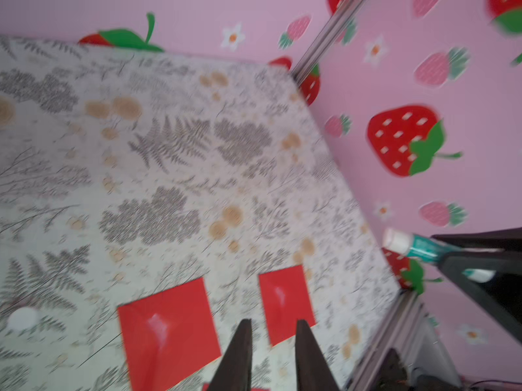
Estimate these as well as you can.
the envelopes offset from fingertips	5.3 inches left, then 6.4 inches down, then 4.3 inches forward.
